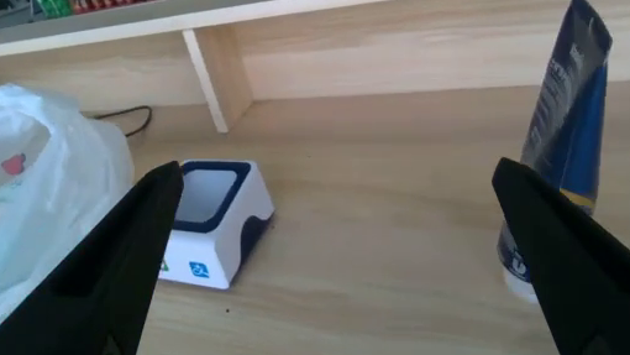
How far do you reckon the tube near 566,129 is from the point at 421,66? 35.1 cm.
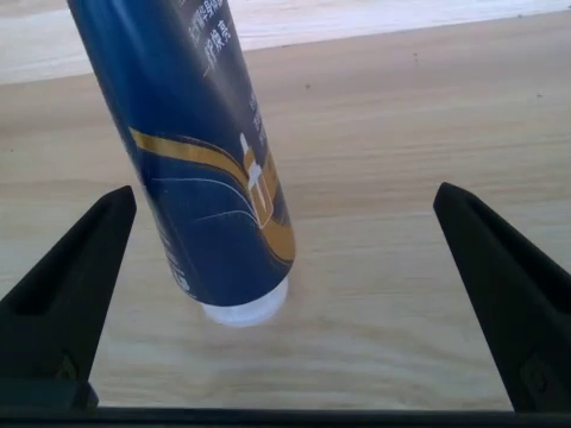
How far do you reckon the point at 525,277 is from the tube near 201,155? 8.5 cm.
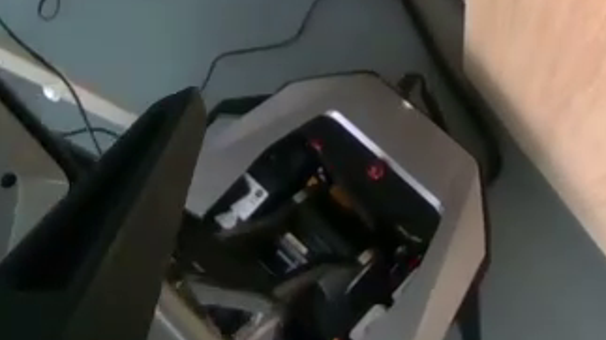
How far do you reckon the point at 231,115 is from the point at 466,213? 41.5 cm.
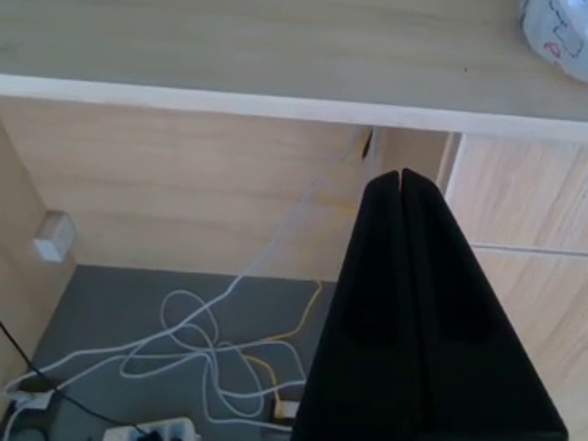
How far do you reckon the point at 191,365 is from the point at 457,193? 99.0 cm.
